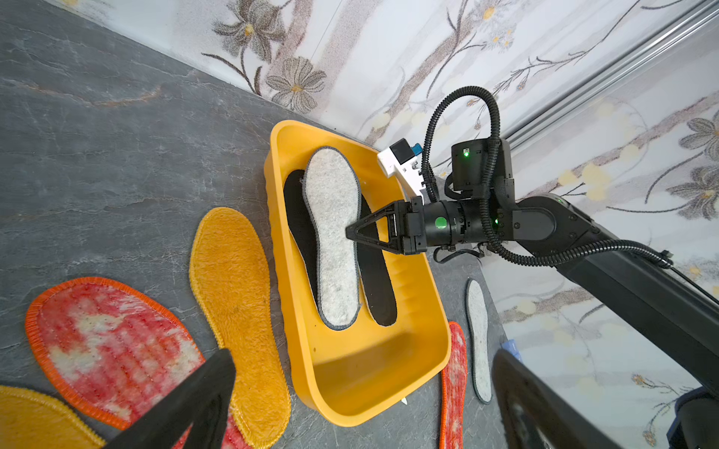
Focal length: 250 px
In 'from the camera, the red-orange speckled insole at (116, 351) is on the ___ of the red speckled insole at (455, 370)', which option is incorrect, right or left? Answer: Right
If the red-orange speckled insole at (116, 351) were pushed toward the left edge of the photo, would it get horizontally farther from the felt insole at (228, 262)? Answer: Yes
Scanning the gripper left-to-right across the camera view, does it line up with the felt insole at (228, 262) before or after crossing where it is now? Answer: Before
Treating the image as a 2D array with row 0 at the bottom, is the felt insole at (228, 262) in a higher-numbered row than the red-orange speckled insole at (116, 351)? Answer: Yes
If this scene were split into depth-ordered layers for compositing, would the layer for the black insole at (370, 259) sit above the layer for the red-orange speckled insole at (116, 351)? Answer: No
